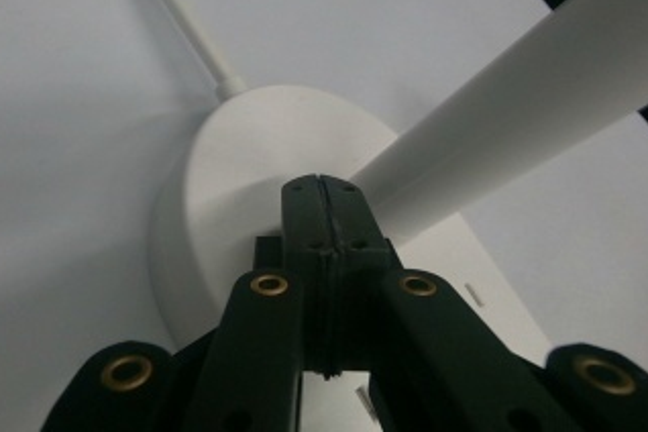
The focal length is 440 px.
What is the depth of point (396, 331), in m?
0.064
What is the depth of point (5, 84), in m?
0.126
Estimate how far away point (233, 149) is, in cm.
11.6
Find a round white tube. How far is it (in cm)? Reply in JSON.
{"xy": [612, 51], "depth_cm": 6.7}
